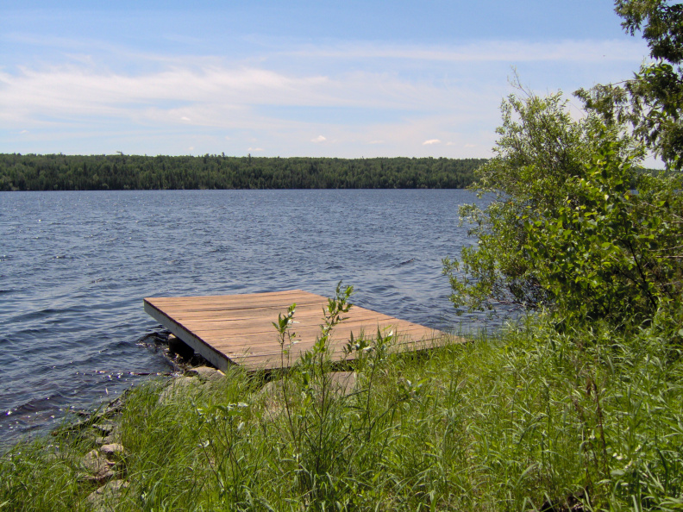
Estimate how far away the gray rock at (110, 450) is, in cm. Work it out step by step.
Edge pixels: (100, 451), (123, 447)
Physical span ≈ 19.7 cm
Apparent span = √((123 - 100)² + (451 - 447)²) = 23 px
Focal length ≈ 520 px
Distance = focal length · physical span / apparent span = 520 · 19.7 / 23 = 445.4 cm
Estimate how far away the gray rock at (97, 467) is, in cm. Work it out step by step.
Edge pixels: (80, 464), (114, 464)
Physical span ≈ 26.5 cm
Apparent span = 114 - 80 = 34 px
Distance = focal length · physical span / apparent span = 520 · 26.5 / 34 = 405.3 cm
